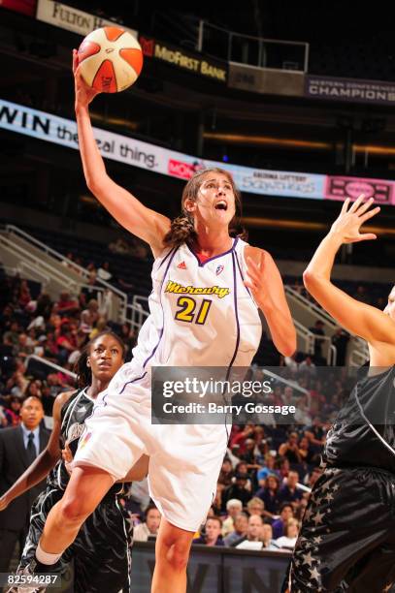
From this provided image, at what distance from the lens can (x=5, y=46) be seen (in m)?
20.7

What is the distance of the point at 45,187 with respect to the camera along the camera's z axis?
22.9m

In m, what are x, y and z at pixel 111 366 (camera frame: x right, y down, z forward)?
(-0.54, 0.44, 5.34)

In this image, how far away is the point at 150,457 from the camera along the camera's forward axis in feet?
13.4

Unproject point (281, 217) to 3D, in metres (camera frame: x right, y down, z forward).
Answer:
(2.68, -2.51, 26.88)

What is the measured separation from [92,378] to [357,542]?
7.31 feet

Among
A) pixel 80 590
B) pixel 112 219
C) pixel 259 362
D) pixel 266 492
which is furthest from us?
pixel 112 219

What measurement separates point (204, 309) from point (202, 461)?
2.39 ft

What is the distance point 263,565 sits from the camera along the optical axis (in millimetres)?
6141

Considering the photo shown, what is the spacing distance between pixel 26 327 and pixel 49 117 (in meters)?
6.63

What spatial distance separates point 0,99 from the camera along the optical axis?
1883 centimetres

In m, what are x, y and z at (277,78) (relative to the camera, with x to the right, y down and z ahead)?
(2.21, -6.06, 23.56)

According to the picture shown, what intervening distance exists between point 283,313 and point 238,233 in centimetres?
76

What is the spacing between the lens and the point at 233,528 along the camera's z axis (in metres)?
9.41

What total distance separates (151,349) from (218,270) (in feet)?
1.71

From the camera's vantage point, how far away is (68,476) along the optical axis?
5.11 m

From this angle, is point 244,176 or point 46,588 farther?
point 244,176

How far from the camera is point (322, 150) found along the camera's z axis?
27188mm

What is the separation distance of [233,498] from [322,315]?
11794 mm

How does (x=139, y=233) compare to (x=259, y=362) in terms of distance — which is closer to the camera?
(x=139, y=233)

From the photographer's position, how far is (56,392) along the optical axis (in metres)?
12.2

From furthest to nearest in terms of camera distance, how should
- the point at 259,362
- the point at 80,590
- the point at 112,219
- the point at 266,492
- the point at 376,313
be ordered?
the point at 112,219 > the point at 259,362 > the point at 266,492 > the point at 80,590 > the point at 376,313

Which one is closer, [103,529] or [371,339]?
[371,339]
